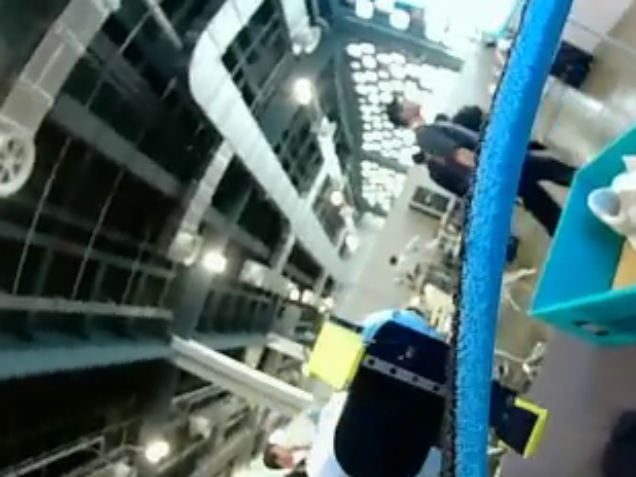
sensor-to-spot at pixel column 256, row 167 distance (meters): 6.81
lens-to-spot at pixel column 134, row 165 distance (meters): 5.22
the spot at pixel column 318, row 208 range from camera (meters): 7.90
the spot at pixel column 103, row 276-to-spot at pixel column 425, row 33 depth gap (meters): 1.21
